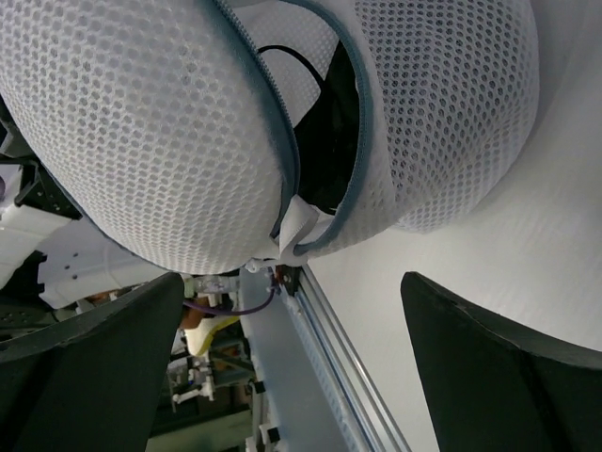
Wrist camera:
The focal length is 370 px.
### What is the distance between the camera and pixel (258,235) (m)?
0.15

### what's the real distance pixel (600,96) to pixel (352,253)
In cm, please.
25

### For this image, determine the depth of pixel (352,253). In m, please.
0.36

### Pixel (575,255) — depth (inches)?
6

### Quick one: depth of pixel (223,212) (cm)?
14

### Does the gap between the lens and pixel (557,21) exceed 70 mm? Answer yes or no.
Yes

